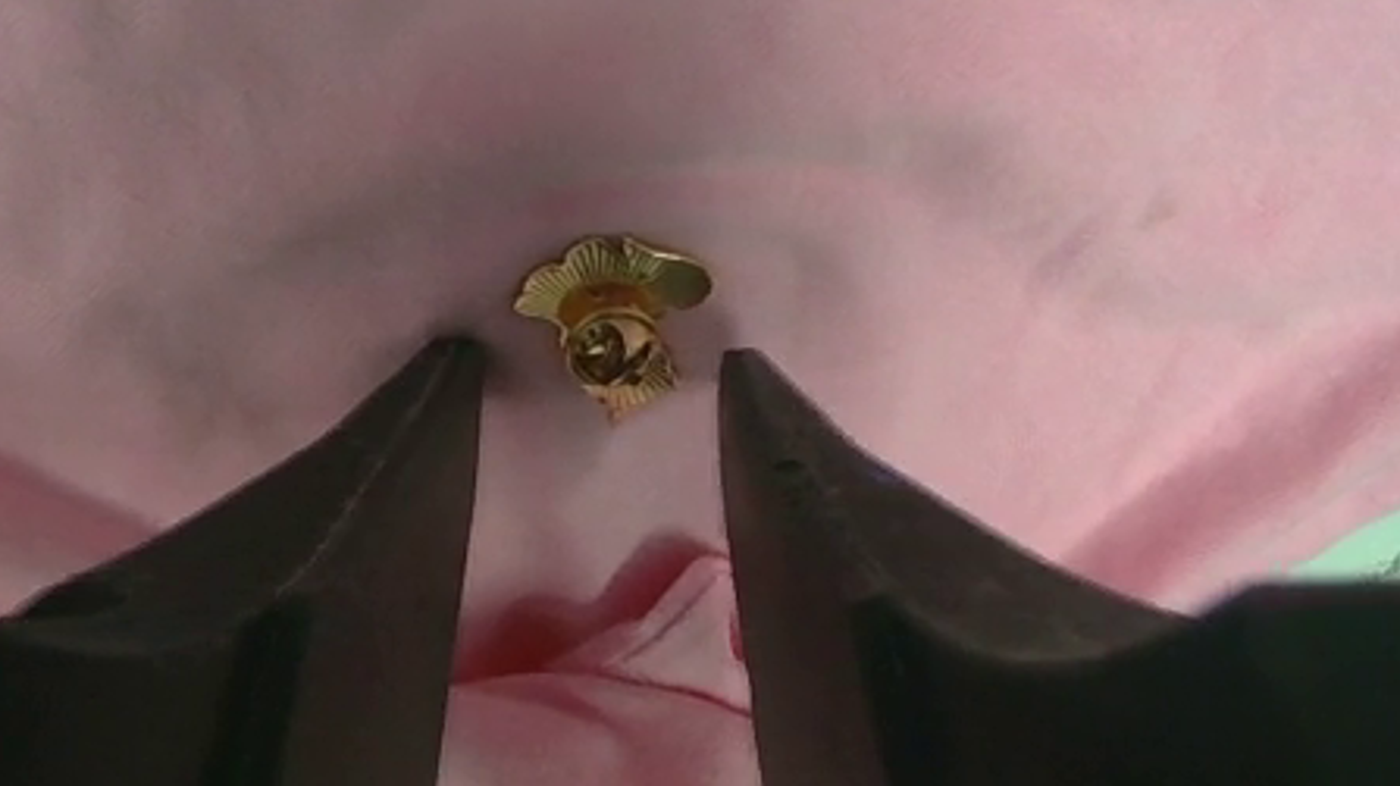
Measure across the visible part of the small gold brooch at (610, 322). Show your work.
Actual size ≈ 1.8 cm
Edge pixels: (567, 360), (686, 258)
Size in pixels = √((686 − 567)² + (360 − 258)²) = 157 px
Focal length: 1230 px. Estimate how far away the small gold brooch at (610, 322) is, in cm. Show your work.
Distance from the camera = focal length × actual size / size in pixels = 1230 × 1.8 / 157 = 14.1 cm
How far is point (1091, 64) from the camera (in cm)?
12.9
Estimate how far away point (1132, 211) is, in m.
0.144
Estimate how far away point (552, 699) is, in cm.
17.0
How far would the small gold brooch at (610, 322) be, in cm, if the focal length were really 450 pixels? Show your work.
Distance from the camera = focal length × actual size / size in pixels = 450 × 1.8 / 157 = 5.2 cm
